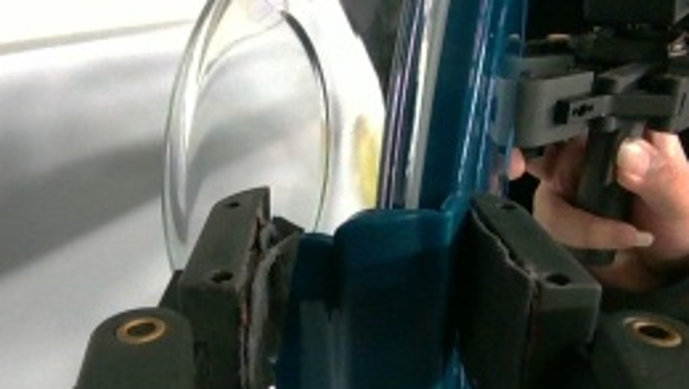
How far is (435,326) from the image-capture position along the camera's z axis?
0.304 ft

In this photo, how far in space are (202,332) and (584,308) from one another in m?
0.05

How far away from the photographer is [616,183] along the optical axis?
0.28 meters

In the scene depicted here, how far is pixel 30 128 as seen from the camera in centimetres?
23.8

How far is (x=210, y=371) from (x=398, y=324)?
3.2cm

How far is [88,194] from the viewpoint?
246mm

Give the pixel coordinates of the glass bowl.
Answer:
[279,101]

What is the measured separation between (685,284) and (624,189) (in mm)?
76

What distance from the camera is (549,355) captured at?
2.80 inches

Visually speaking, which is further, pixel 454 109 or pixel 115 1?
pixel 115 1

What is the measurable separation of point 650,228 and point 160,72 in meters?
0.27

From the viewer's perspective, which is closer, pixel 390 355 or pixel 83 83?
pixel 390 355

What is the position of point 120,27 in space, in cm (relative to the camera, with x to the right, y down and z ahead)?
(-11.7, -8.7, 29.6)

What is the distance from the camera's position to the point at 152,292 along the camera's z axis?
0.821 ft

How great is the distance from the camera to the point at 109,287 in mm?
234

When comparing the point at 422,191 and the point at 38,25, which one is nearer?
the point at 422,191

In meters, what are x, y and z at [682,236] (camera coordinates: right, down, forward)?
(0.166, 0.021, 0.292)

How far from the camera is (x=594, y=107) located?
0.705 ft
